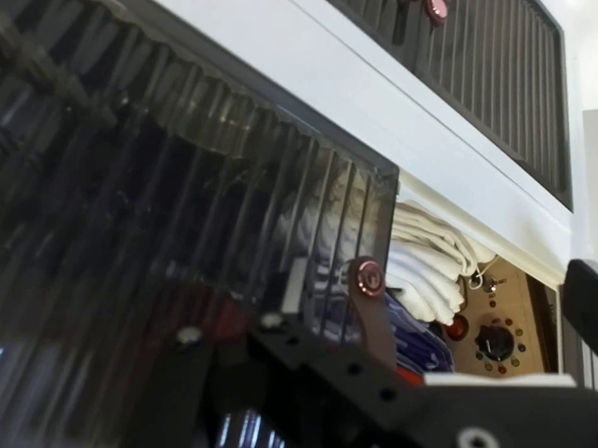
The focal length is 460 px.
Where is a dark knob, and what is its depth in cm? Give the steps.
Location: (496, 340)
Edge pixels: (477, 335), (513, 349)
Span in the image = √((513 − 477)² + (349 − 335)²) = 39 px
Real span ≈ 3.0 cm
Depth = focal length × real span ÷ span in the image = 460 × 3.0 ÷ 39 = 35.4 cm
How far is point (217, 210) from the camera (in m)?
0.176
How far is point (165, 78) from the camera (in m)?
0.176
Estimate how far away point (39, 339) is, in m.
0.132
